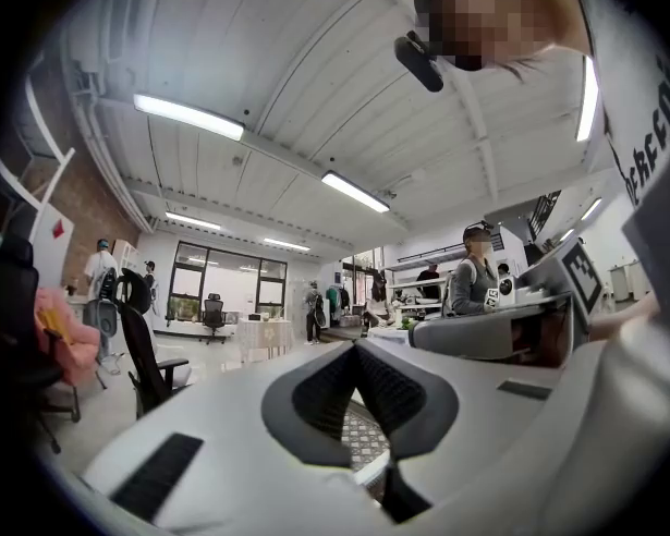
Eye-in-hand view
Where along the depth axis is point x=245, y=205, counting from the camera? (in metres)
I'd estimate 2.571 m.

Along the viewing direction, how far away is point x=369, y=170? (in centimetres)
I'd estimate 182.2 cm.

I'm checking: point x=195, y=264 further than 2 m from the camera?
yes

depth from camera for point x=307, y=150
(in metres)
The camera is 1.576 m from point x=307, y=150.

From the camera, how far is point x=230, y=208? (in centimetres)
It's roughly 259.0 cm from the lens.

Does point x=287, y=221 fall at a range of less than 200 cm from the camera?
no

